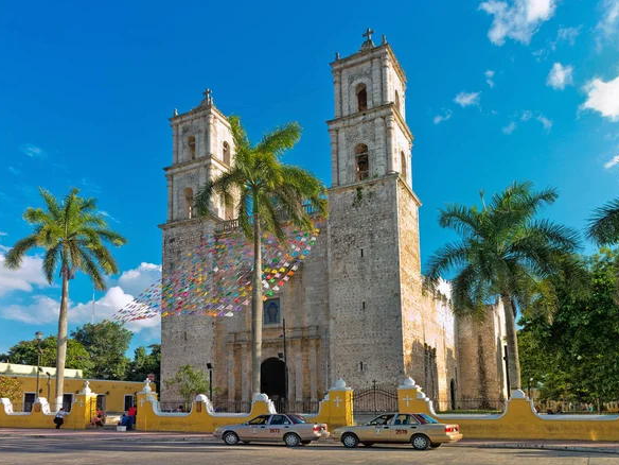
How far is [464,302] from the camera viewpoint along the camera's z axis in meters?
21.6

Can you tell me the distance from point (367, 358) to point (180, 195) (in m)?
14.8

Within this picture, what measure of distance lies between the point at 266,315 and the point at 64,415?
10.5m

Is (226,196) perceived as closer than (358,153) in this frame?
Yes

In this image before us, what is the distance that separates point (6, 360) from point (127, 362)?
1097 centimetres

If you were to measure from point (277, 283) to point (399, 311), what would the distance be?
6.80 m

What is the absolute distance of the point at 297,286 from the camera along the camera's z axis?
31.4m

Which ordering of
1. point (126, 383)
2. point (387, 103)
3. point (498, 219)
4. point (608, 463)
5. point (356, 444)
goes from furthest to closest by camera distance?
1. point (126, 383)
2. point (387, 103)
3. point (498, 219)
4. point (356, 444)
5. point (608, 463)

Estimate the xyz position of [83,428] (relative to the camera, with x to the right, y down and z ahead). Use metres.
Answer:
(-9.29, 8.02, 25.68)

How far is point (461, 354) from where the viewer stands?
4180 cm

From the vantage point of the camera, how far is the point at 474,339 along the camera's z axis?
41.5 meters

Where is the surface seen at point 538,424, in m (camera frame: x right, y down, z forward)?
(6.65, 5.54, 18.20)

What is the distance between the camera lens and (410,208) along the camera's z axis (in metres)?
31.1

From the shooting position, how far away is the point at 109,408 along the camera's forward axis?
44.4 m

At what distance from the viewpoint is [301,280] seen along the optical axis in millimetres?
31387

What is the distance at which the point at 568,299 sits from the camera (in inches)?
966

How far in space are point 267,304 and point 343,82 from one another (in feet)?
39.1

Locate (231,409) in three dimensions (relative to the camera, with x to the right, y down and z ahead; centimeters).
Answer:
(-386, 874, 3105)

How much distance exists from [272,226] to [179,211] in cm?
1415

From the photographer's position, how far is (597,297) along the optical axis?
23898mm

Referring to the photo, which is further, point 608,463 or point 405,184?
point 405,184

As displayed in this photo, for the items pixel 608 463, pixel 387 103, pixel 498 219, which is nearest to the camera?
pixel 608 463

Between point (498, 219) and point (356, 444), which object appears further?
point (498, 219)
